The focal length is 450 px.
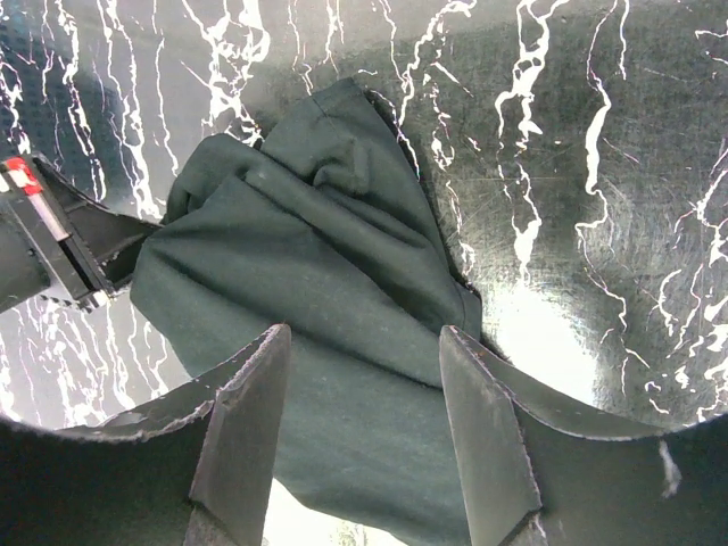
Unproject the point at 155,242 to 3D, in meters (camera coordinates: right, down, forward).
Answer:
(-0.139, -0.023, 0.288)

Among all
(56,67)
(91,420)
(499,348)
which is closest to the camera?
(499,348)

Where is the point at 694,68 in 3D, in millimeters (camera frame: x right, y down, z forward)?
(171, -110, 231)

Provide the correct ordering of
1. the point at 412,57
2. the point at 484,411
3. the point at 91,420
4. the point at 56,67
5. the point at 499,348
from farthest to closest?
the point at 91,420 → the point at 56,67 → the point at 499,348 → the point at 412,57 → the point at 484,411

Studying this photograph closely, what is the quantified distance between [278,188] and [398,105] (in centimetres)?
9.6

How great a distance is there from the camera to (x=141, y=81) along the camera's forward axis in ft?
1.190

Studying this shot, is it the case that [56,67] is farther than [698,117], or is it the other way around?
[56,67]

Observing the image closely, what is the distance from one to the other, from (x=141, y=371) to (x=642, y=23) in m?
0.493

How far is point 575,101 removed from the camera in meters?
0.254

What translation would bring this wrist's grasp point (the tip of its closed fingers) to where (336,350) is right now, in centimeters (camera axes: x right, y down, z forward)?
(-1.9, 2.7, 13.2)

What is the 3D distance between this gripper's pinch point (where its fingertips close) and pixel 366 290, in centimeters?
12.2

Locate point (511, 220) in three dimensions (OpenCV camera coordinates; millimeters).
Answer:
(91, -37, 284)

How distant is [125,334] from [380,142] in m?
0.336

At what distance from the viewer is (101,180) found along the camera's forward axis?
0.406 metres

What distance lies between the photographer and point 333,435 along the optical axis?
0.304 meters

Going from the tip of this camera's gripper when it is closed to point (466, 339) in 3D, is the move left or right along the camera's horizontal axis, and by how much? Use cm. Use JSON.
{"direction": "right", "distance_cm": 3.0}

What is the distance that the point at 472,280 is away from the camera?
11.90 inches

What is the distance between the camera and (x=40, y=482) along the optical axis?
4.3 centimetres

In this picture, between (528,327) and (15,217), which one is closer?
(15,217)

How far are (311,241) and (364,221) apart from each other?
0.122ft

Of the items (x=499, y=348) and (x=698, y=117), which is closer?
(x=698, y=117)

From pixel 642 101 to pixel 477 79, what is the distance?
3.62 inches

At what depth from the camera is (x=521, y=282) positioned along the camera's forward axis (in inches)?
11.45

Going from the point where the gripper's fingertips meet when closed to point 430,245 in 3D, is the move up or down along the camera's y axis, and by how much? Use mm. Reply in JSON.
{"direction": "up", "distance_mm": 40}

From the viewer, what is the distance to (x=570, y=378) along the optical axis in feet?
0.965

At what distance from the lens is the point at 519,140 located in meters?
0.270

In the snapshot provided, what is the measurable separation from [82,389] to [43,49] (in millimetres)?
348
